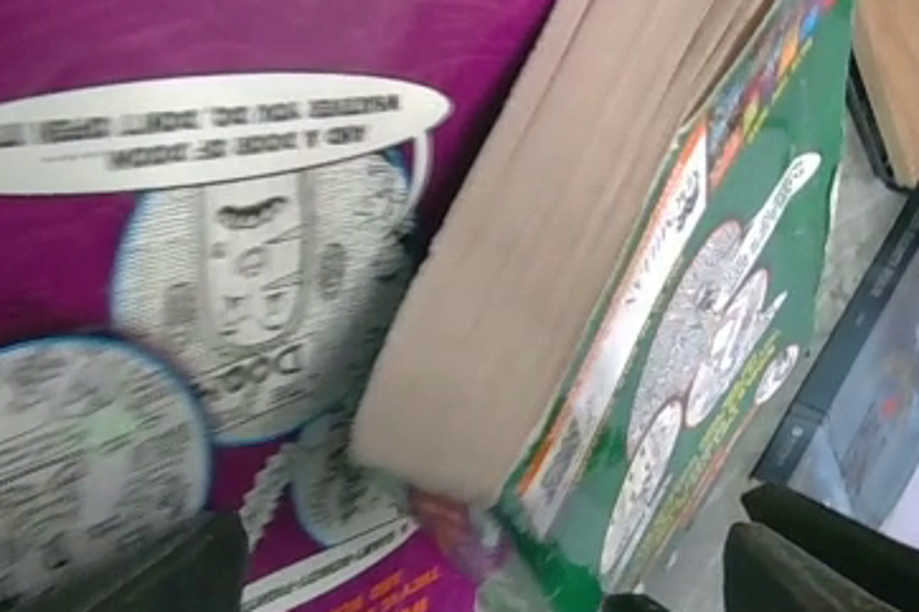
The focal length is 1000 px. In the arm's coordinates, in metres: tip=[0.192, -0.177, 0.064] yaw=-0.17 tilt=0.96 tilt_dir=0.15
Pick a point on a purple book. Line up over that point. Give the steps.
Purple book: at (100, 95)
Spot straight below the gripper: (449, 520)
Gap right in the image: about -0.026 m
Gap up in the image: about 0.067 m
Image right, in the arm's axes = (cos(yaw), sin(yaw)) = (cos(-0.17), sin(-0.17)) = (0.986, -0.169)
Image up, in the arm's axes = (-sin(yaw), cos(yaw)) = (0.169, 0.986)
Move = gap right * image right + gap up * image up = -0.026 * (0.986, -0.169) + 0.067 * (0.169, 0.986) = (-0.014, 0.070) m
New position = tip + move = (0.192, -0.177) + (-0.014, 0.070) = (0.178, -0.107) m
Length of the move = sqrt((-0.014)^2 + 0.070^2) = 0.071 m
Already lined up (within 0.02 m)? 0.071 >= 0.02, so no
